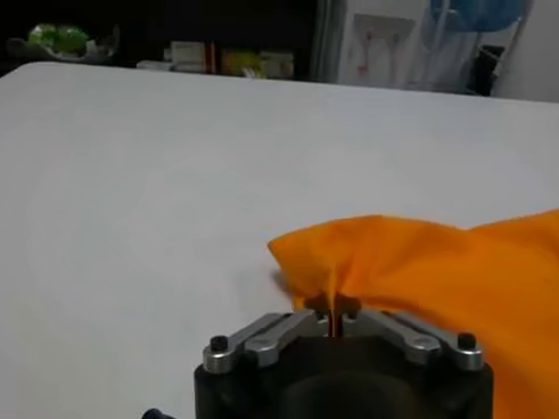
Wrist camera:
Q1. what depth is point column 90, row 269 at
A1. The depth of point column 90, row 269 is 27.1 centimeters.

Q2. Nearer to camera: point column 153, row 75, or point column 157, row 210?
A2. Comparing point column 153, row 75 with point column 157, row 210, the nearer to the camera is point column 157, row 210.

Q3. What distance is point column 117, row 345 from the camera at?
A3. The camera sees point column 117, row 345 at a depth of 22.5 centimeters.

